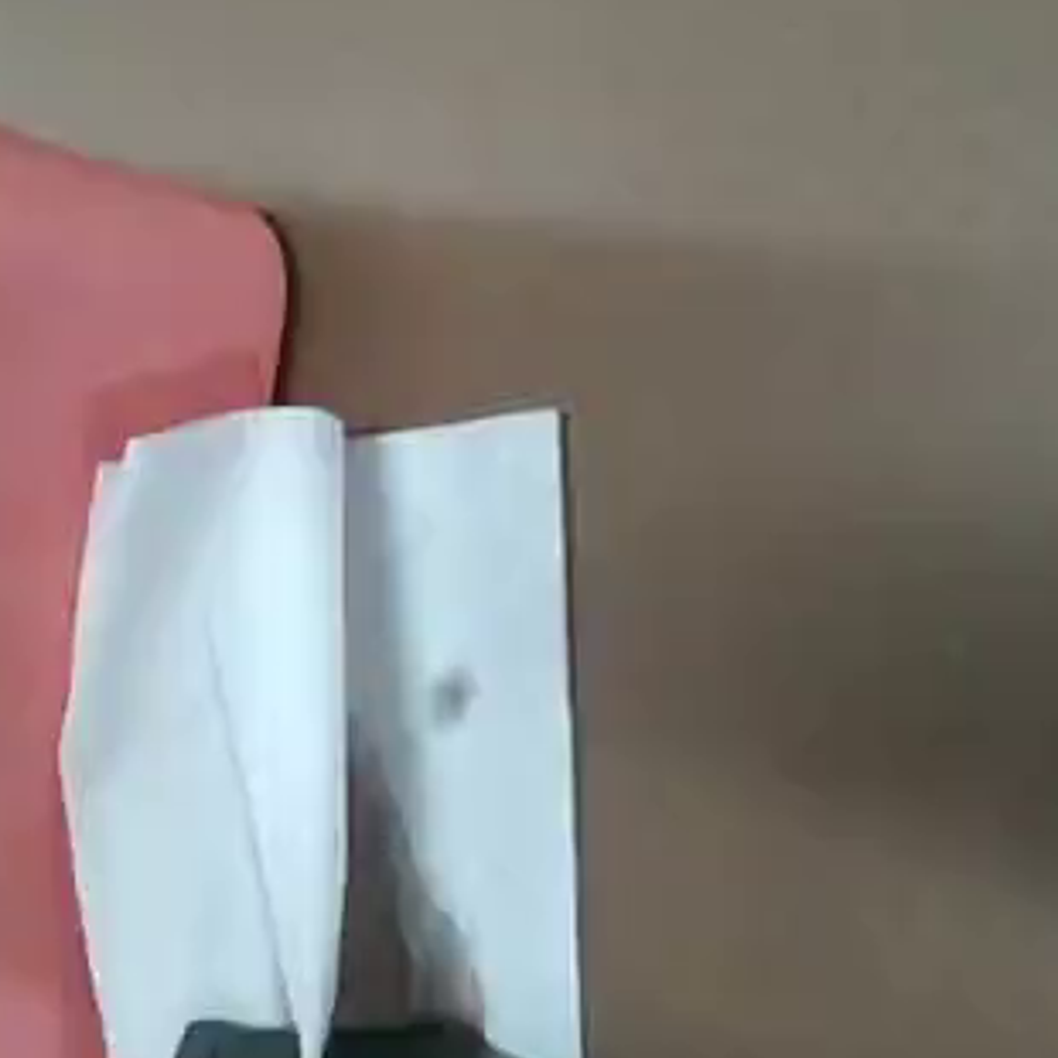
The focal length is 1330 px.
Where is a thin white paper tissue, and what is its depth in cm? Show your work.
Location: (325, 639)
Endpoints: (304, 412), (327, 1023)
Size in pixels = √((327 - 304)² + (1023 - 412)²) = 611 px
Real size ≈ 7.3 cm
Depth = focal length · real size / size in pixels = 1330 · 7.3 / 611 = 15.9 cm
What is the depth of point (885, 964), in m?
0.130
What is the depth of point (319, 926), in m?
0.154
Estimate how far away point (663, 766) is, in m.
0.147
